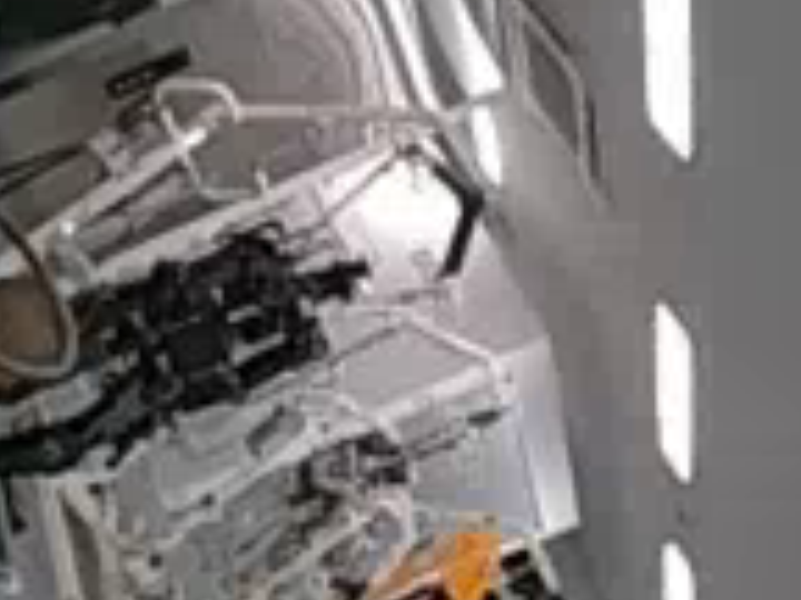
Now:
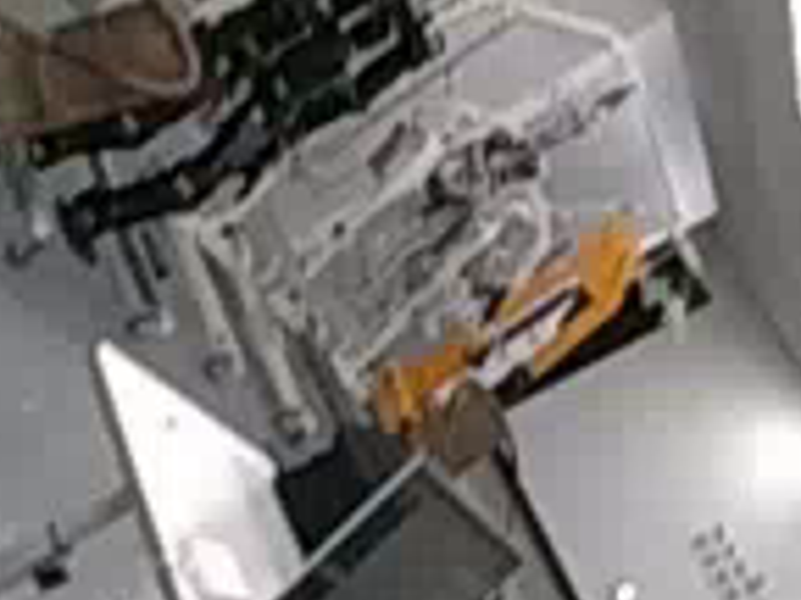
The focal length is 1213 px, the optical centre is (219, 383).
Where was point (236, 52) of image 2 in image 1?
[123, 325]
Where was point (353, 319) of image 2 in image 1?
[212, 590]
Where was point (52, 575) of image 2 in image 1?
out of view
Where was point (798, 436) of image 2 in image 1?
out of view
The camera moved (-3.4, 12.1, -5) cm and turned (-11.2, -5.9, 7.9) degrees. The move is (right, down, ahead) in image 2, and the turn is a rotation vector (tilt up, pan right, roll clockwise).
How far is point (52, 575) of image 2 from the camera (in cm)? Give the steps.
Same point in image 1: out of view, so can't triangulate
Depth by eye ≈ 123.4 cm
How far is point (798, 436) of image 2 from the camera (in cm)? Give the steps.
Same point in image 1: out of view, so can't triangulate
Depth by eye ≈ 799.2 cm
